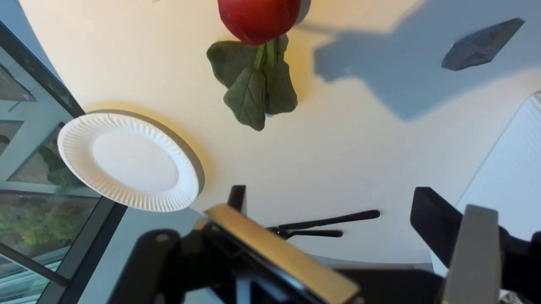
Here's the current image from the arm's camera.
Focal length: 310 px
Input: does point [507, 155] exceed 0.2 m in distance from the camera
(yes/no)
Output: yes
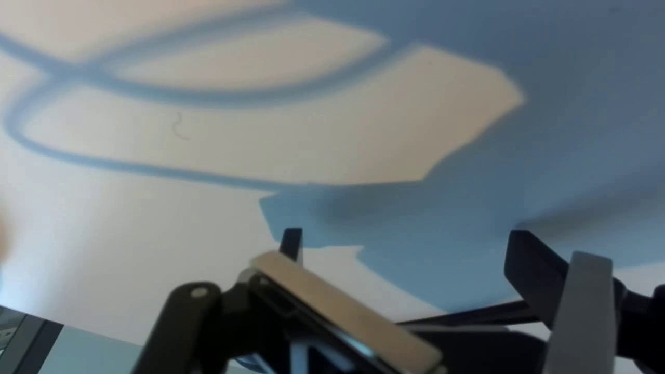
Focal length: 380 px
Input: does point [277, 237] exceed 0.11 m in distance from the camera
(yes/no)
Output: yes
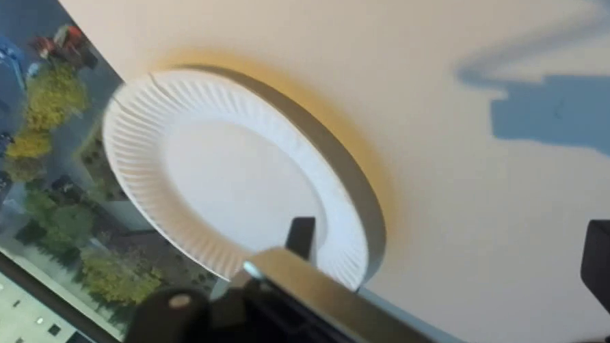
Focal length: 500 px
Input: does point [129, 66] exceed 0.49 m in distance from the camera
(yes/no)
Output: no
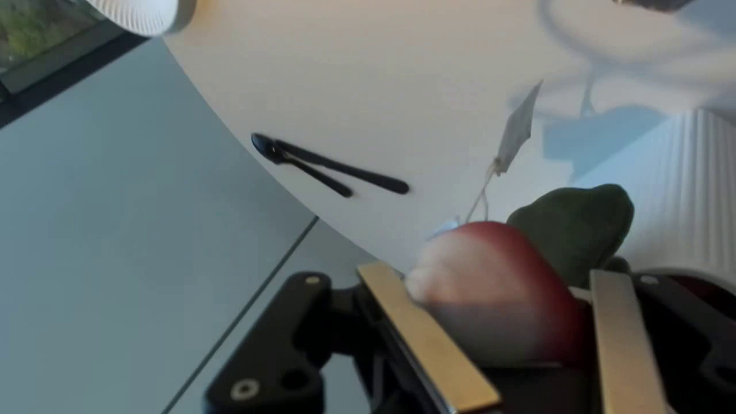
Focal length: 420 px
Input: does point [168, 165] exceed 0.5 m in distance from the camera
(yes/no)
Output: yes
